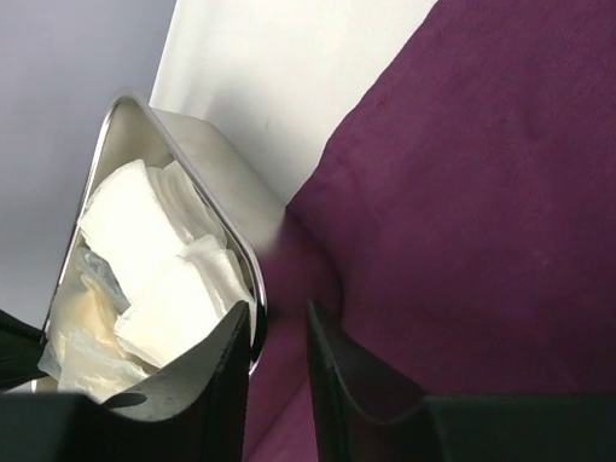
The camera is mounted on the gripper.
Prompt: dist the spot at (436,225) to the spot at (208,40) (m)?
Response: ~0.180 m

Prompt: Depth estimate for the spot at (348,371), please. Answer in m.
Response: ~0.089 m

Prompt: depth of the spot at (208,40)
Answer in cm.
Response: ~25.7 cm

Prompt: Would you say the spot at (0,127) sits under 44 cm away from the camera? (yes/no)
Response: yes

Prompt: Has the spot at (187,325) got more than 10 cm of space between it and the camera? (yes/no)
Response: yes

